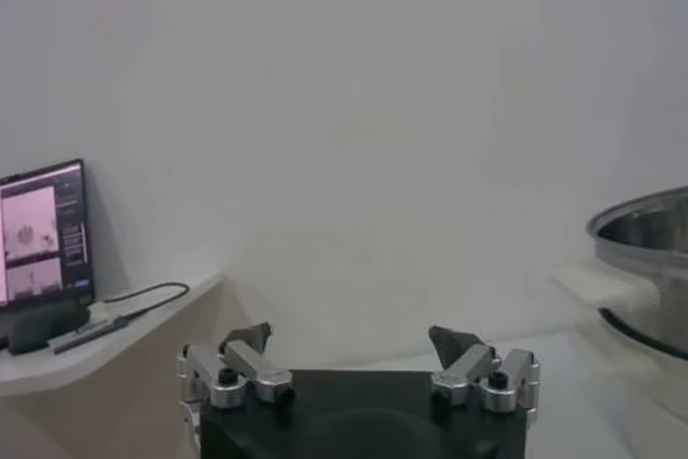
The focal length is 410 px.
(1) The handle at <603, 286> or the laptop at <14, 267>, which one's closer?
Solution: the handle
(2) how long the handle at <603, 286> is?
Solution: ~84 mm
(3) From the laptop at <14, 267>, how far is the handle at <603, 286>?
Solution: ~919 mm
